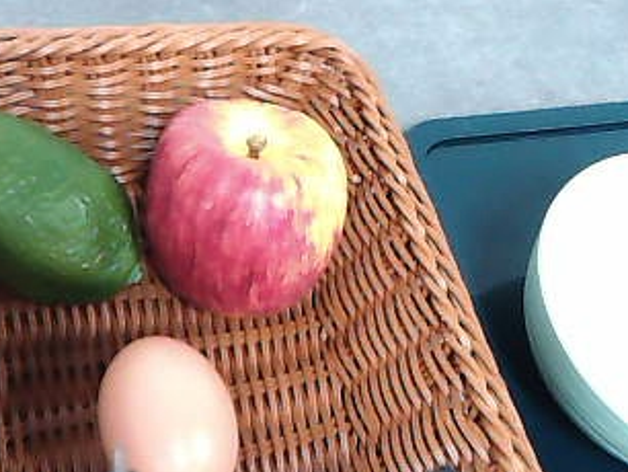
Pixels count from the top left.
If a divider is placed between the green avocado and the egg at 165,399, on which side of it in the image does the egg at 165,399 end up, right or left?

Right.

Suppose a robot must pull the green avocado, not push it, so it lines up with the image centre. Which side of the green avocado should the gripper hold, left or right?

Right.

